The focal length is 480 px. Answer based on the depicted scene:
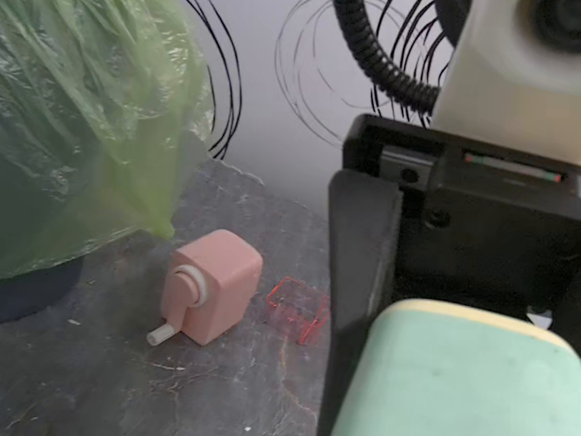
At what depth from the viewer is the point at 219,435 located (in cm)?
40.1

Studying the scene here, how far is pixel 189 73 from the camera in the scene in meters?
0.379

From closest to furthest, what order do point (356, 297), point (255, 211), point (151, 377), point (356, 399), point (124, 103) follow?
point (356, 399), point (356, 297), point (124, 103), point (151, 377), point (255, 211)

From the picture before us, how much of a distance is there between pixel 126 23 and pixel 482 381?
11.95 inches

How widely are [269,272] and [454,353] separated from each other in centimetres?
49.7

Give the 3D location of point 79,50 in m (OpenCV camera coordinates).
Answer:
(-0.103, -0.078, 0.310)

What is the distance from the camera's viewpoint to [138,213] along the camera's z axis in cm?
39.2

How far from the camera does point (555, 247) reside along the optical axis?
0.430 feet

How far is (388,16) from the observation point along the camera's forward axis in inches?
25.47

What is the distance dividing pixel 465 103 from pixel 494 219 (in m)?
0.033

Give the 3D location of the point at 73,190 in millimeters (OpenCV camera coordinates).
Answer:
(-116, -11, 324)

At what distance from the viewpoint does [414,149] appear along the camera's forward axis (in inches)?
6.03

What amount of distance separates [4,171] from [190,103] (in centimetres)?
12.1

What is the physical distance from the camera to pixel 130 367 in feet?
1.424

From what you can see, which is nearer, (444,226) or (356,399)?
(356,399)

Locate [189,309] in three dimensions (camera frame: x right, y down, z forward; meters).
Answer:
(-0.082, 0.077, 0.450)

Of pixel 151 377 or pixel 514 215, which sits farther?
pixel 151 377

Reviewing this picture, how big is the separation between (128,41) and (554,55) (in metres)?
0.279

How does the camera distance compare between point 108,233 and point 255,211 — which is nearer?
point 108,233

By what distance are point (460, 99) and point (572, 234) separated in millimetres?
50

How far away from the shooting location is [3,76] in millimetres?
290

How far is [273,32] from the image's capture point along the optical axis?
2.325ft

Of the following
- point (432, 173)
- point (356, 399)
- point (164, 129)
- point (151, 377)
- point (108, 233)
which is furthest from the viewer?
point (151, 377)
